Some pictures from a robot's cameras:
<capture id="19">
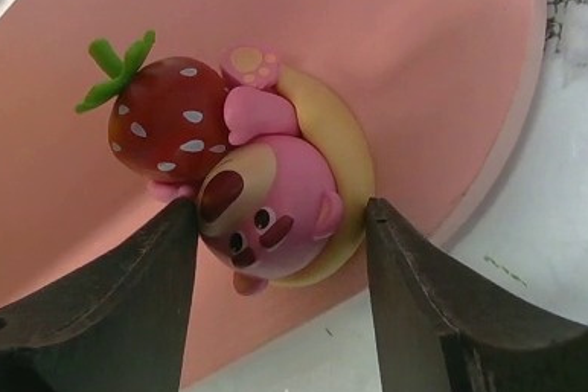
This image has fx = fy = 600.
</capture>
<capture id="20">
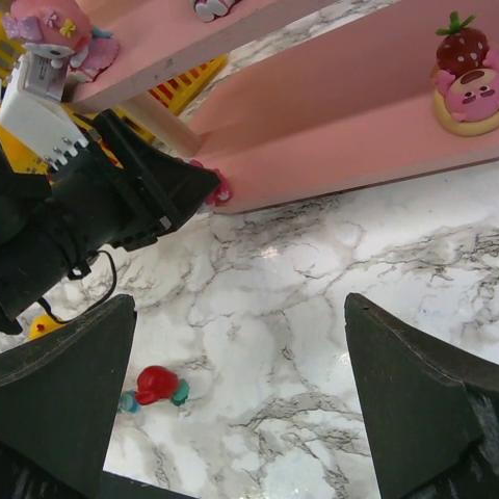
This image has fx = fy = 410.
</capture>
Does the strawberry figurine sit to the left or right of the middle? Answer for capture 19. left
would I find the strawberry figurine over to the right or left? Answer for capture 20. right
